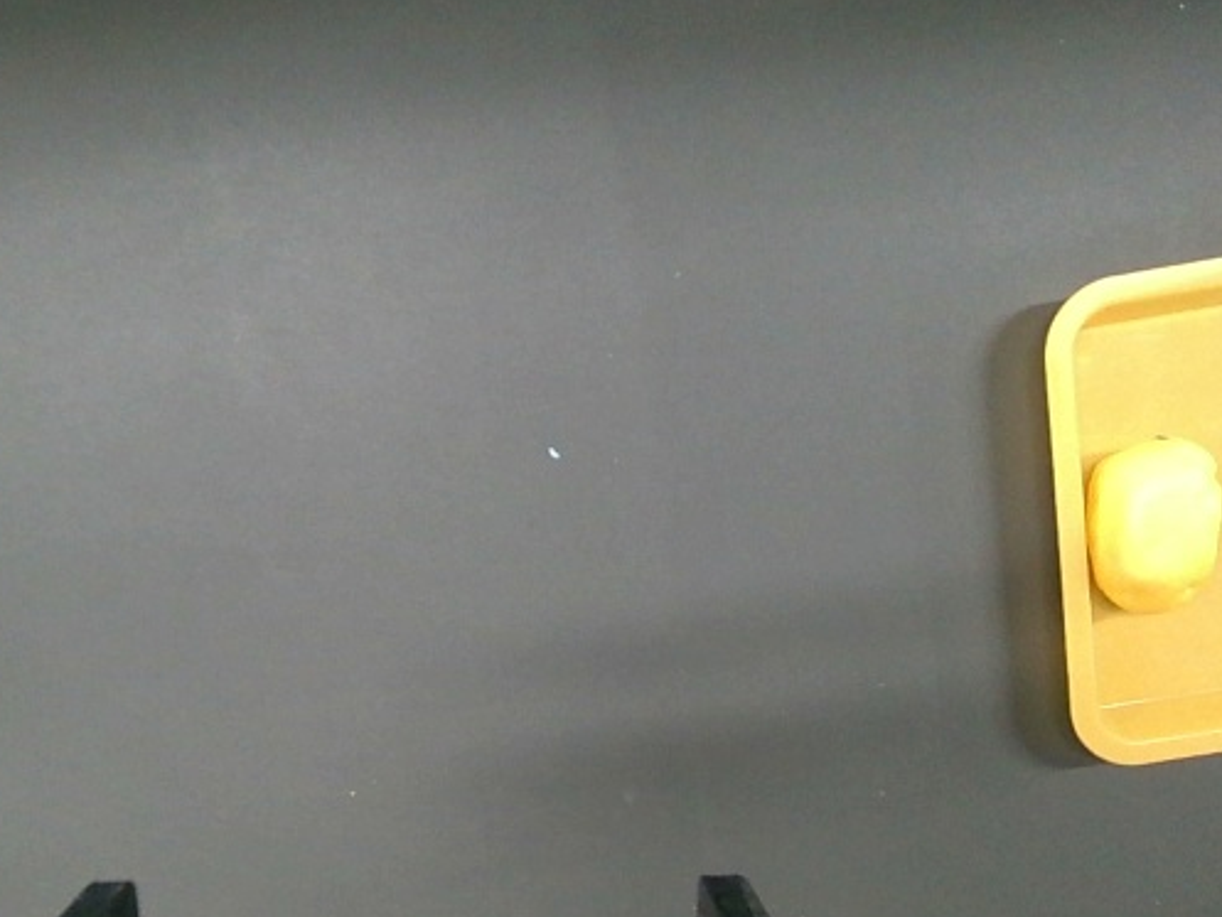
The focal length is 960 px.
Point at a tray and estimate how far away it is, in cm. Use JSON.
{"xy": [1154, 350], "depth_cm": 50.7}
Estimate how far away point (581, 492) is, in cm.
52.2
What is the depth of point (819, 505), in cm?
52.3
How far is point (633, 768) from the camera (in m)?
0.547
